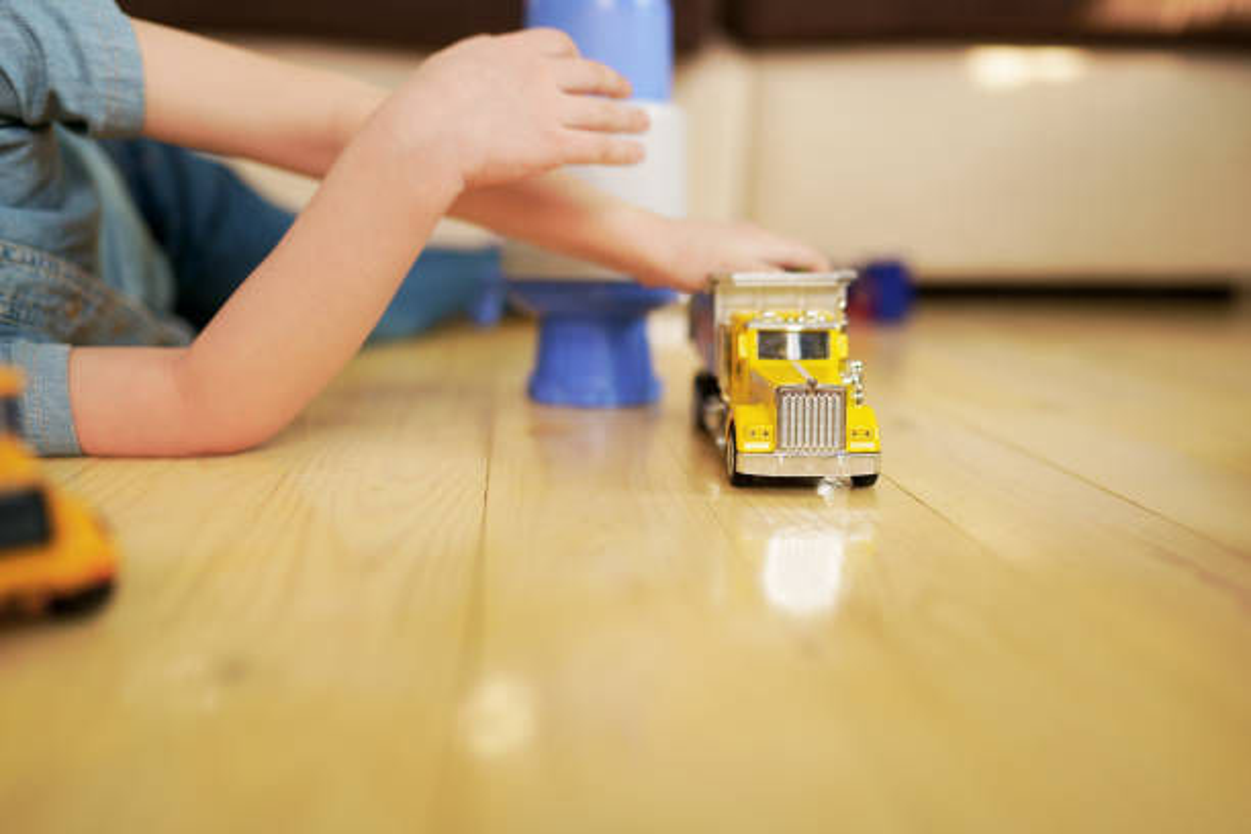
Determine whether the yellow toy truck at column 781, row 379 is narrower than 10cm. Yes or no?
Yes
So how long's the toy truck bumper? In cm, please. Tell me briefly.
5.9cm, roughly.
